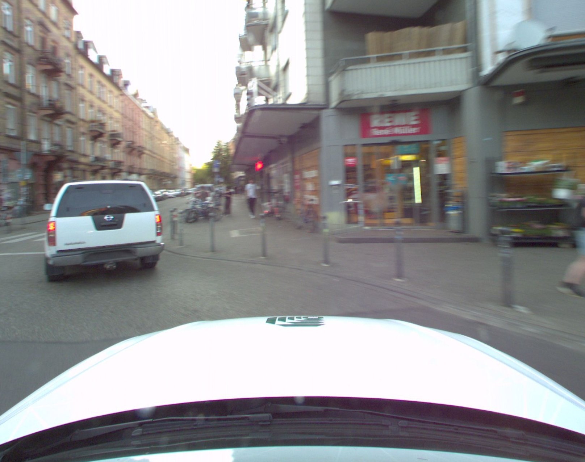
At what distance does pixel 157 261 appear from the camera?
684cm

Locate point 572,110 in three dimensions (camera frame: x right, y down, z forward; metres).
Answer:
(5.97, -2.54, 7.24)

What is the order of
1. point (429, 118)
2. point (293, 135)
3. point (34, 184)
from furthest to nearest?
point (34, 184), point (293, 135), point (429, 118)

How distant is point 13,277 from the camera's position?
6.65 meters

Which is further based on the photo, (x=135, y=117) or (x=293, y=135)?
(x=135, y=117)

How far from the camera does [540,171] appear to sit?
275 inches

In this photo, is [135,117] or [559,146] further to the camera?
[135,117]

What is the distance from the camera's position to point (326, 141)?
9529 millimetres

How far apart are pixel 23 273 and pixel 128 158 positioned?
49225mm

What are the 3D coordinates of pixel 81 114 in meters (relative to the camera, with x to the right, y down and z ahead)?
(-21.25, -11.61, 34.05)

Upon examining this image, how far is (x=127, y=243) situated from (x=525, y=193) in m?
7.93

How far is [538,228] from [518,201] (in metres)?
0.67

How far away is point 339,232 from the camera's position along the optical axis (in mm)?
9621

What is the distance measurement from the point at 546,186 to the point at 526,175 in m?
0.45

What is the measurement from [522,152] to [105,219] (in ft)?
27.8

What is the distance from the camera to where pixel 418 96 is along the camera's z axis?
28.3 feet

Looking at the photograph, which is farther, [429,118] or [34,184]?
[34,184]

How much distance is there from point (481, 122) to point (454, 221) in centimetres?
250

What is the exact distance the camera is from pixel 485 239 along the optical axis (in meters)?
7.95

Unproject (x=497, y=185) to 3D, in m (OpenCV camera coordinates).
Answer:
(4.31, -0.95, 7.34)

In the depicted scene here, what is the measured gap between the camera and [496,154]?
7291 millimetres

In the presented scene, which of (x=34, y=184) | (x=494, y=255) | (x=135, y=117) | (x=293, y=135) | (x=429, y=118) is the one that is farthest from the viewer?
(x=135, y=117)

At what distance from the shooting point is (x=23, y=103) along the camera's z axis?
23.4 meters
